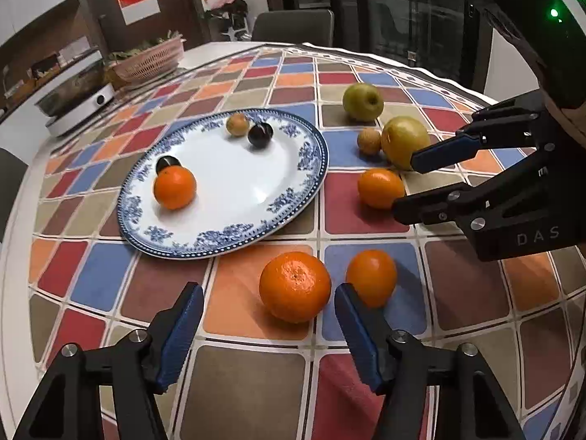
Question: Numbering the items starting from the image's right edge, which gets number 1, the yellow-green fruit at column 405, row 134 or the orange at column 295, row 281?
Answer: the yellow-green fruit

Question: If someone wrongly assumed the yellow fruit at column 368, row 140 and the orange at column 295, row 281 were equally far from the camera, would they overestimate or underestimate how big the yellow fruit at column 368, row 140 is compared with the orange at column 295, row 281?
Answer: underestimate

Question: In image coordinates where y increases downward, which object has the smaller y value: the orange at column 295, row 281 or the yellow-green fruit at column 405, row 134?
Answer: the yellow-green fruit

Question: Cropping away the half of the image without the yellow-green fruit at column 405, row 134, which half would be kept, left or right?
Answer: right

